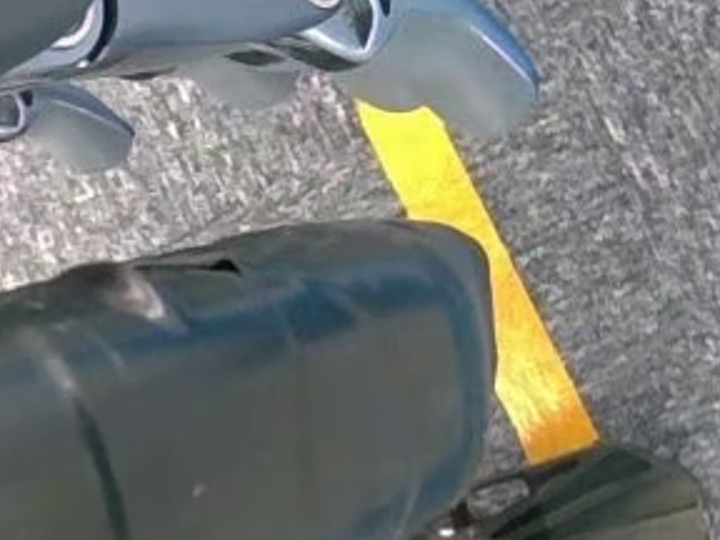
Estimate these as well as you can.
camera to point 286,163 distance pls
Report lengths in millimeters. 686
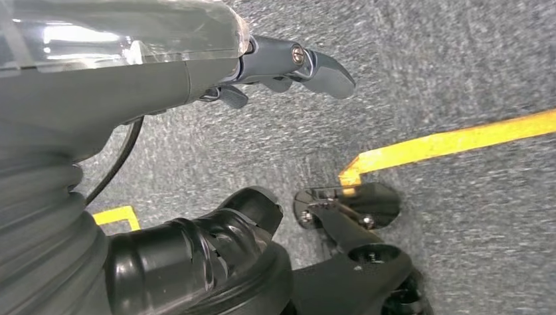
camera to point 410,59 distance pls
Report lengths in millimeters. 558
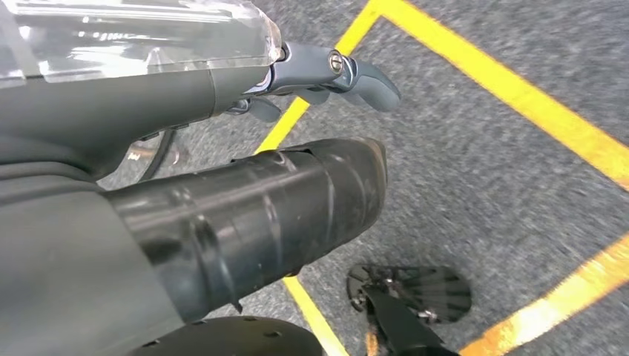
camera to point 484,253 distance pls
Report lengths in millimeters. 548
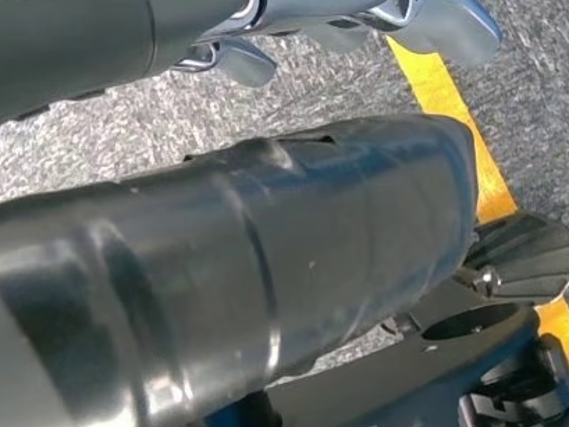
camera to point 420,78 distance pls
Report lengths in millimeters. 642
